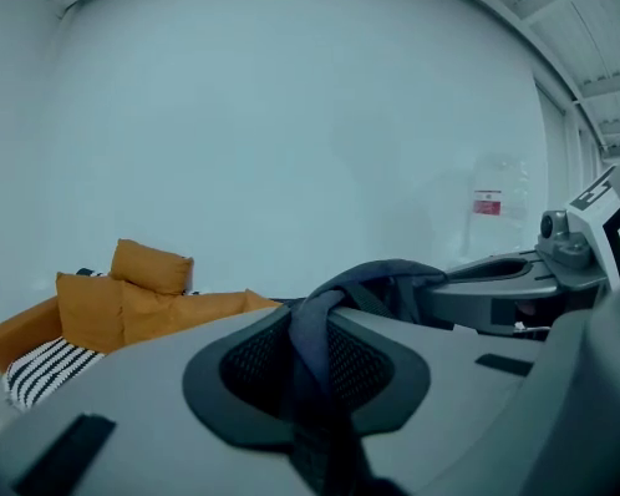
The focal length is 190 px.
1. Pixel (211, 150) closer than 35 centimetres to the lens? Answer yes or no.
No.
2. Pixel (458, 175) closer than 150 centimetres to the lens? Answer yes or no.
Yes.
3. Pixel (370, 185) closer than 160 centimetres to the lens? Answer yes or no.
Yes.
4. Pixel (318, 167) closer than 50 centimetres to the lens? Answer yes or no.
No.
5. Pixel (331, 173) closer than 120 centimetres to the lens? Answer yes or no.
Yes.
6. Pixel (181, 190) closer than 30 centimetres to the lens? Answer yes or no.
No.
